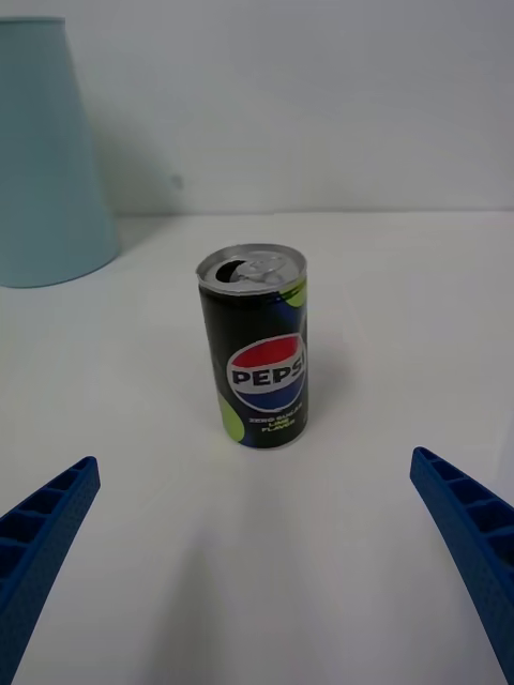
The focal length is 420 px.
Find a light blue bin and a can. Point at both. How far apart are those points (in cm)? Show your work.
Light blue bin: at (53, 210), depth ≈ 41.1 cm
Can: at (254, 313), depth ≈ 18.4 cm
Gap across the image ≈ 23.0 cm
Depth gap = 41.1 − 18.4 = 22.7 cm
Straight-line distance = √(gap across the image² + depth gap²) = √(23.0² + 22.7²) = 32.3 cm
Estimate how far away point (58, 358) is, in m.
0.331
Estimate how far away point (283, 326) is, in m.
0.192
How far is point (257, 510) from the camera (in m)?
0.208
